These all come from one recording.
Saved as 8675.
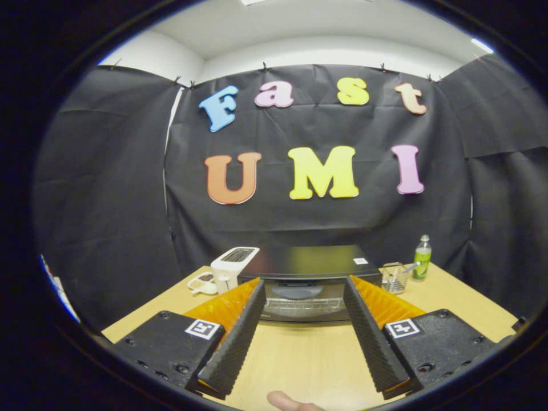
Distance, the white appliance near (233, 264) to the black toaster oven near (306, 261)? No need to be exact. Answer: ~22 cm
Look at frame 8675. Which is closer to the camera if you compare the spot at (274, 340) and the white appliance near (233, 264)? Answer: the spot at (274, 340)
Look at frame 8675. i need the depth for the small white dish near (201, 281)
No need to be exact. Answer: ~63 cm
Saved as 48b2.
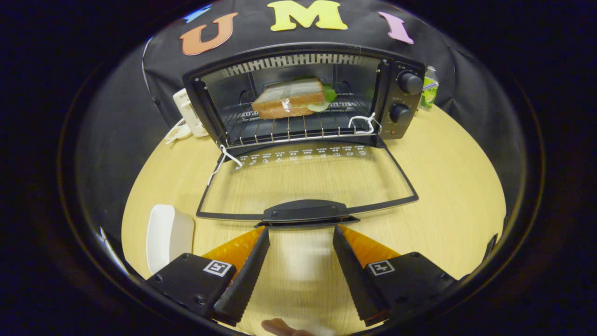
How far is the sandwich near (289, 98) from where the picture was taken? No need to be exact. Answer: ~17 cm
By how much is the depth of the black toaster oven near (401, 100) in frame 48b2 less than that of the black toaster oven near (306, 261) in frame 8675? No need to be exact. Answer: 29 cm
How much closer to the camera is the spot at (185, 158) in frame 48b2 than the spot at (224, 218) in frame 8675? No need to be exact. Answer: 69 cm
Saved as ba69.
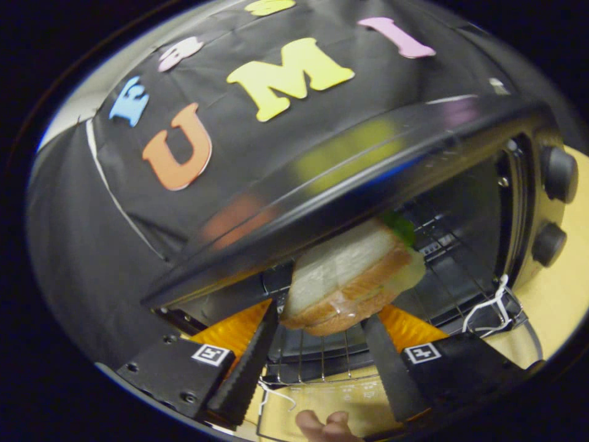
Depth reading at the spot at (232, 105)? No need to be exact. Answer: ~53 cm
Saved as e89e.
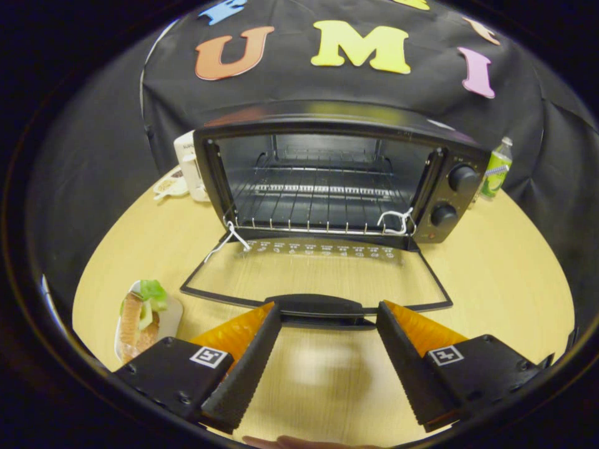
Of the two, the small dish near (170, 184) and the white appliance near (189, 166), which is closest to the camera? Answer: the white appliance
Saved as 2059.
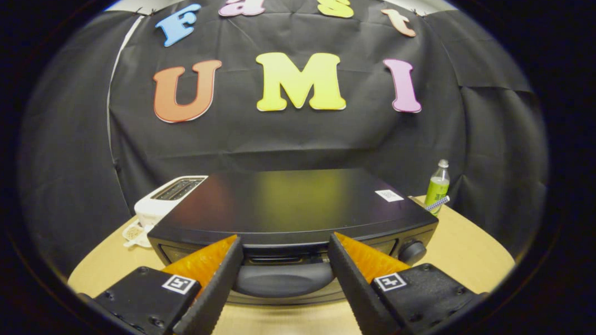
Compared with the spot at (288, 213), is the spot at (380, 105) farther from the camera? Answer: yes
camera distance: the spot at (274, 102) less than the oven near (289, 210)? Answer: no
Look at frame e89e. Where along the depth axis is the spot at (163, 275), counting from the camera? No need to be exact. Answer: ~25 cm
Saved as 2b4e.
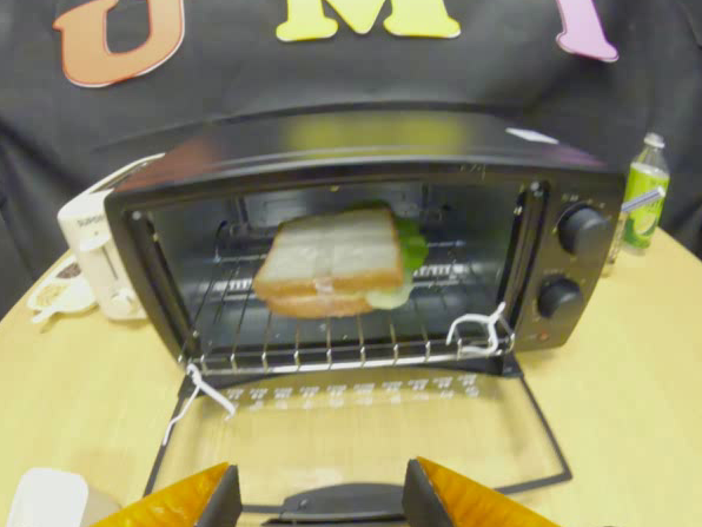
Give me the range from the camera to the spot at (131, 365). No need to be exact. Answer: ~30 cm
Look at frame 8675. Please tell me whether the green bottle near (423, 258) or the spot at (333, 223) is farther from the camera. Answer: the spot at (333, 223)
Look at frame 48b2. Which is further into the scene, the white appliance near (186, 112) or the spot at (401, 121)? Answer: the white appliance near (186, 112)
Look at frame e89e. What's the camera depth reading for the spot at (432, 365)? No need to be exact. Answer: ~5 cm
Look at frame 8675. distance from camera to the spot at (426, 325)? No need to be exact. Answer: ~4 cm
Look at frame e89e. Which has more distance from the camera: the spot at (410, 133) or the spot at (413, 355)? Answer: the spot at (410, 133)
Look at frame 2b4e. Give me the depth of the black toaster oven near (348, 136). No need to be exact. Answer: ~25 cm
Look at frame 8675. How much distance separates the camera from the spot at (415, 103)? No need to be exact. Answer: ~78 cm
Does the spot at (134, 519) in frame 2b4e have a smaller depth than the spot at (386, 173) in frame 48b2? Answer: yes
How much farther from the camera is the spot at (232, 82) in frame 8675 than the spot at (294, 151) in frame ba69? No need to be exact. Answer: 53 cm
